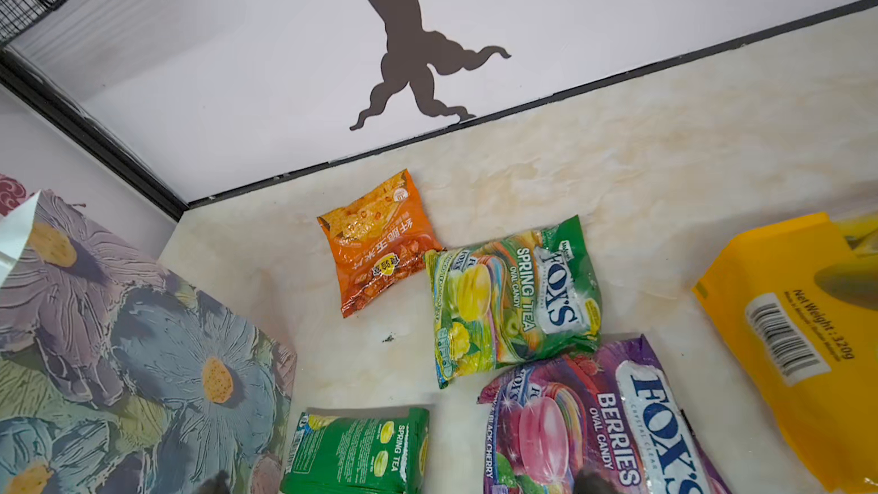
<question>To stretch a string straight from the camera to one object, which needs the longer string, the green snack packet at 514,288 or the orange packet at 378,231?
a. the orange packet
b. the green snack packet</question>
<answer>a. the orange packet</answer>
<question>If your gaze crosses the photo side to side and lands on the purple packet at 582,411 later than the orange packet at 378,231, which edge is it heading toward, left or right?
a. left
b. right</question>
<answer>b. right</answer>
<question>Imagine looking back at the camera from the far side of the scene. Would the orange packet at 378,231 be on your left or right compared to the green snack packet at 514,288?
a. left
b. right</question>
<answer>b. right</answer>
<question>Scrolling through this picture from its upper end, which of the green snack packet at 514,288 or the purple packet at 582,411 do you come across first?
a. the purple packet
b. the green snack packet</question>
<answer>b. the green snack packet</answer>
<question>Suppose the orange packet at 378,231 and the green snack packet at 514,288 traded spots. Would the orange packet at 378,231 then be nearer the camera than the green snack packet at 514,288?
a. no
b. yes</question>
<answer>b. yes</answer>
